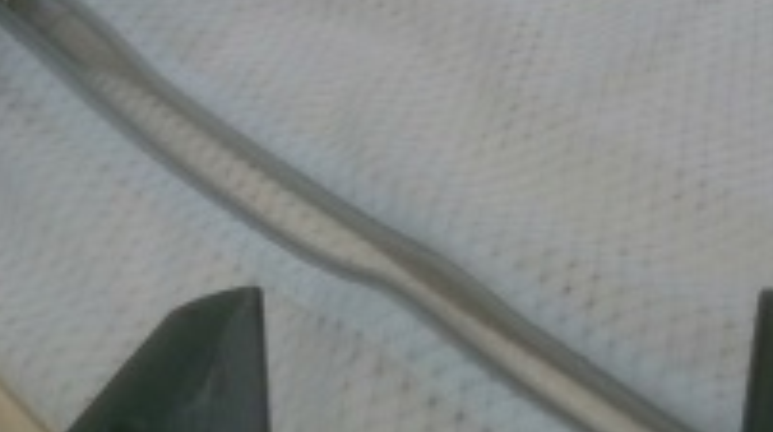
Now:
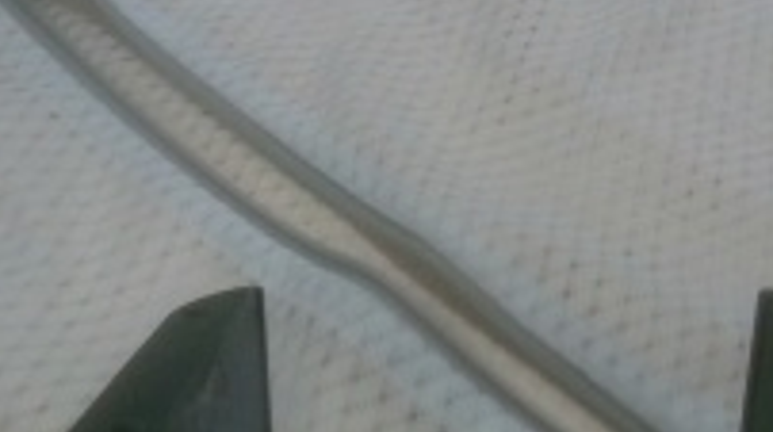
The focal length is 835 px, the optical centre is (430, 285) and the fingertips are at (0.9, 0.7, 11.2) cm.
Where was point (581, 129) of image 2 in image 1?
[575, 146]
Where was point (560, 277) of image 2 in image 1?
[560, 276]
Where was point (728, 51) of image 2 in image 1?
[710, 68]
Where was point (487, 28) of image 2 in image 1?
[487, 64]
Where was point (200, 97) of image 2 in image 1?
[232, 142]
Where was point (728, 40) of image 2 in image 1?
[709, 58]
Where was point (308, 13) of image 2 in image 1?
[324, 63]
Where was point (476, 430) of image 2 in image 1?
[490, 412]
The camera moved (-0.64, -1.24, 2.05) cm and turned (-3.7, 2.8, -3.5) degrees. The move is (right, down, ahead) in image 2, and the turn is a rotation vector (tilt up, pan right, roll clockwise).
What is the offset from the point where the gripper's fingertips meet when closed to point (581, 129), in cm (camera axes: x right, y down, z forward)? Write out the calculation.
In image 1: (575, 146)
Lens distortion: small
With the camera's turn undone = (575, 146) rotated by (3.7, -2.8, 3.5) degrees = (545, 99)
Shift in x = 545 − 581 = -36 px
Pixels from centre = 545 − 430 = 115 px
Depth = (focal length × move right − pixels from centre × move ahead) ÷ shift = (835 × (-0.64) − 115 × 2.05) ÷ (-36) = (-534.4 − 235.75) ÷ (-36) = -770.15 ÷ (-36) = 21.4 cm
Right of the camera = (x − centre x) × depth ÷ focal length = (581 − 430) × 21.4 ÷ 835 = 3.9 cm
Down from the camera = (y − centre y) × depth ÷ focal length = (129 − 285) × 21.4 ÷ 835 = -4.0 cm
Offset = (right, down, depth) − fingertips = (3.9, -4.0, 21.4) − (0.9, 0.7, 11.2) = (3.0, -4.7, 10.2) cm
Between the fingers? no
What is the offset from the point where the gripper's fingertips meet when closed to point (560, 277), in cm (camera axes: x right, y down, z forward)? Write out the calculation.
In image 1: (560, 276)
Lens distortion: small
With the camera's turn undone = (560, 276) rotated by (3.7, -2.8, 3.5) degrees = (521, 229)
Shift in y = 229 − 277 = -48 px
Pixels from centre = 229 − 285 = -56 px
Depth = (focal length × move down − pixels from centre × move ahead) ÷ shift = (835 × (-1.24) − (-56) × 2.05) ÷ (-48) = (-1035.4 − (-114.8)) ÷ (-48) = -920.6 ÷ (-48) = 19.2 cm
Right of the camera = (x − centre x) × depth ÷ focal length = (560 − 430) × 19.2 ÷ 835 = 3.0 cm
Down from the camera = (y − centre y) × depth ÷ focal length = (277 − 285) × 19.2 ÷ 835 = -0.2 cm
Offset = (right, down, depth) − fingertips = (3.0, -0.2, 19.2) − (0.9, 0.7, 11.2) = (2.1, -0.9, 8.0) cm
Between the fingers? no
